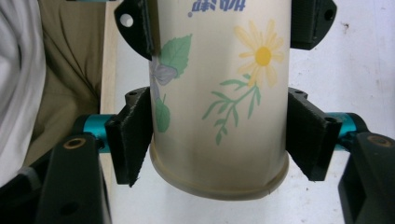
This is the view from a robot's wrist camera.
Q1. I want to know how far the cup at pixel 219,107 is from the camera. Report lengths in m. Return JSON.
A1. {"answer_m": 0.061}

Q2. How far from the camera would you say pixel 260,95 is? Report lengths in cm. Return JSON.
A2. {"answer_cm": 6.2}

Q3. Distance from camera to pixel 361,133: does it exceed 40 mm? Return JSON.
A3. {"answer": true}

